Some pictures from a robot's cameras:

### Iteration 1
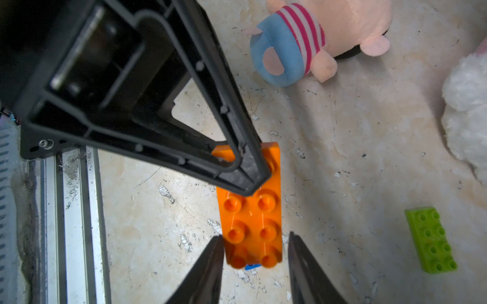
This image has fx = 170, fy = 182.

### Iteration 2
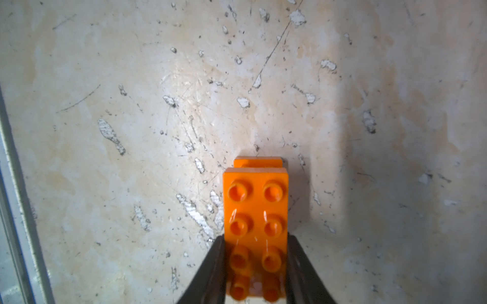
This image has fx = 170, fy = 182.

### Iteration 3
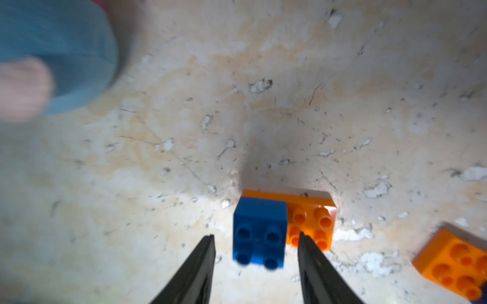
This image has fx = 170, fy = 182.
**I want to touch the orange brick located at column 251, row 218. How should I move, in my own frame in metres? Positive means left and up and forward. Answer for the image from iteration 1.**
[-0.001, 0.027, -0.006]

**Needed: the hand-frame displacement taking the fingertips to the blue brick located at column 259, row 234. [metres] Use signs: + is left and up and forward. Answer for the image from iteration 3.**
[-0.005, 0.008, 0.001]

